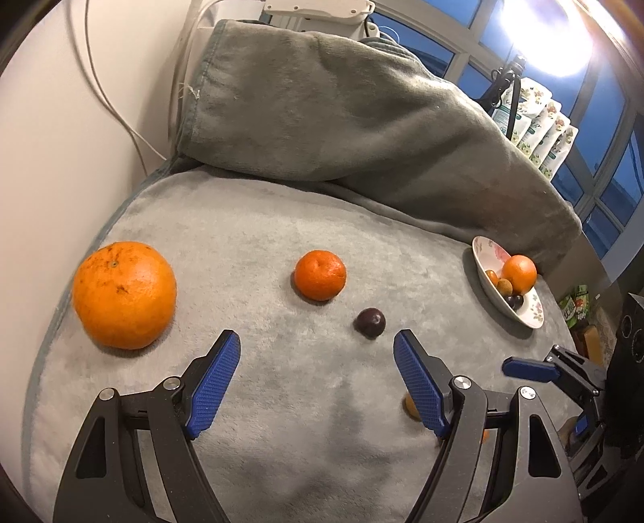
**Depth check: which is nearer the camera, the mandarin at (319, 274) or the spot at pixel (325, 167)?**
mandarin at (319, 274)

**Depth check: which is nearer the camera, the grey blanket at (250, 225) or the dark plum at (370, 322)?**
dark plum

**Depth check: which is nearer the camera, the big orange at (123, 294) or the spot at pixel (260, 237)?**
big orange at (123, 294)

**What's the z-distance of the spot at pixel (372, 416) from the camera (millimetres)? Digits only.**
141

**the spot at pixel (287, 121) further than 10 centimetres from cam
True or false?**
true

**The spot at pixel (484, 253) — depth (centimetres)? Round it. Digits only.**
33

